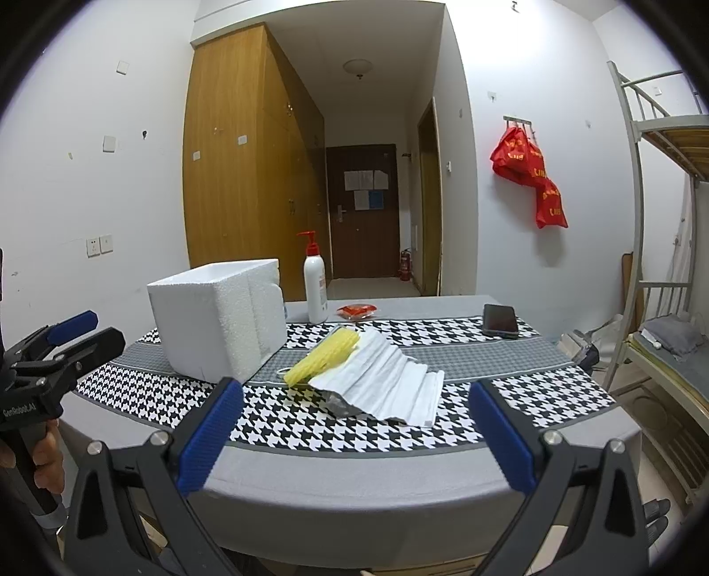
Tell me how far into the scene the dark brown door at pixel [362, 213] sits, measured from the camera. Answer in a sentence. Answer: The distance from the camera to the dark brown door at pixel [362, 213] is 389.5 cm.
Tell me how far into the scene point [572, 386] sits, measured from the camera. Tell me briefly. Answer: The distance from the camera to point [572, 386] is 29.0 cm.
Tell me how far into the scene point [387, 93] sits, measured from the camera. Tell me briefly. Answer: The distance from the camera to point [387, 93] is 264.6 cm.
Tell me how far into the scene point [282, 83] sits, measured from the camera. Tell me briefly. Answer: The distance from the camera to point [282, 83] is 163.5 cm.
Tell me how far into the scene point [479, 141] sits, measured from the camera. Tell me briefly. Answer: The distance from the camera to point [479, 141] is 119.3 cm.
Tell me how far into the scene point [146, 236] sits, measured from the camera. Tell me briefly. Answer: The distance from the camera to point [146, 236] is 118.1 cm.
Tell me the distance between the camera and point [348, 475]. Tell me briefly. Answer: Point [348, 475] appears at a camera distance of 22.2 cm.
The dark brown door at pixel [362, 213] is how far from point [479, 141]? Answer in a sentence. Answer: The actual distance between point [479, 141] and the dark brown door at pixel [362, 213] is close to 279.5 cm.
